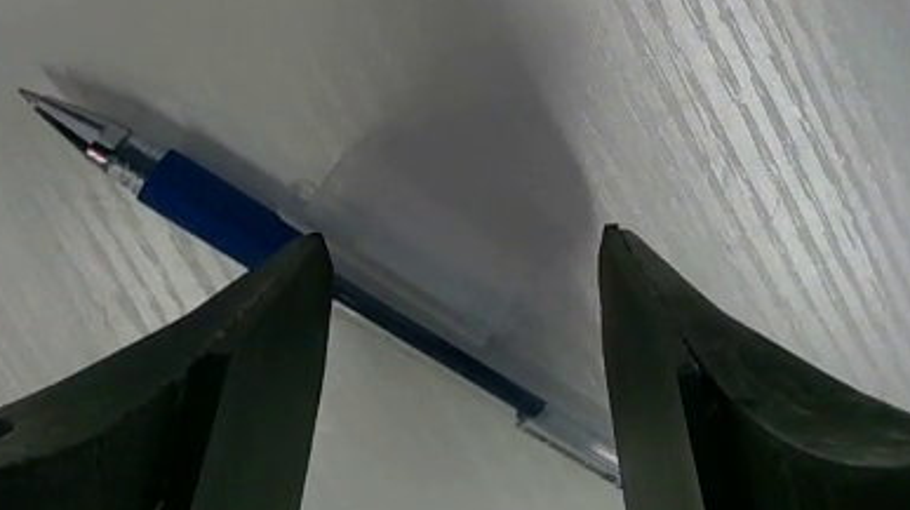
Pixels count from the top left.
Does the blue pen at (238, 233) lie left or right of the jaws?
left

